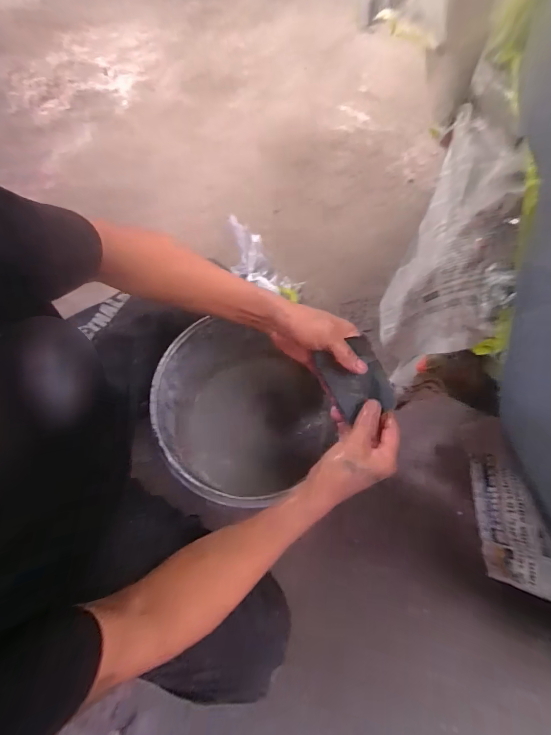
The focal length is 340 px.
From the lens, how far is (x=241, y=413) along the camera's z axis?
0.684m

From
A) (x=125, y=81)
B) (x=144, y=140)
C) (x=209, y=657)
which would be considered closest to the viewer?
(x=209, y=657)

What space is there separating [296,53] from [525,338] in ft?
5.194

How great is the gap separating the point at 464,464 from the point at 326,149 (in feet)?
3.697

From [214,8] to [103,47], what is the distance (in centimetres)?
60.9

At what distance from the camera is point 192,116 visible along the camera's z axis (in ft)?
4.151

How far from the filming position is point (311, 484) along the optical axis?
0.402 meters

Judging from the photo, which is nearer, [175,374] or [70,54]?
[175,374]

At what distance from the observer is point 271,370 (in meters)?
0.701

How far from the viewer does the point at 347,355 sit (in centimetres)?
39.6

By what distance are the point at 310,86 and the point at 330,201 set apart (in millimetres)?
641

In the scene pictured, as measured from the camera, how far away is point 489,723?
25.93 inches

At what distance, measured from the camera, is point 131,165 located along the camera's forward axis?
119.4 cm

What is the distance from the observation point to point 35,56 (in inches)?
53.15

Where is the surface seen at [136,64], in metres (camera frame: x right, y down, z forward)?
(-0.559, -1.221, 1.383)

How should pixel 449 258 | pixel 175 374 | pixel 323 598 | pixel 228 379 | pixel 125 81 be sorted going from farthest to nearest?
pixel 125 81 → pixel 323 598 → pixel 228 379 → pixel 175 374 → pixel 449 258

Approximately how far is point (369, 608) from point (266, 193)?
1.259 m

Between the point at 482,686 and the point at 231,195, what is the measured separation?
1.417 m

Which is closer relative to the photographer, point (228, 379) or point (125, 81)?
point (228, 379)

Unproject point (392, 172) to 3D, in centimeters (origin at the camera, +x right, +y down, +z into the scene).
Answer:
(40.7, -67.8, 119.2)

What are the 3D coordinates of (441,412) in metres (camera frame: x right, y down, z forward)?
(0.417, 0.114, 0.861)

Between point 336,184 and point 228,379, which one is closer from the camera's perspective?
point 228,379

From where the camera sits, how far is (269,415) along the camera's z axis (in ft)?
2.236
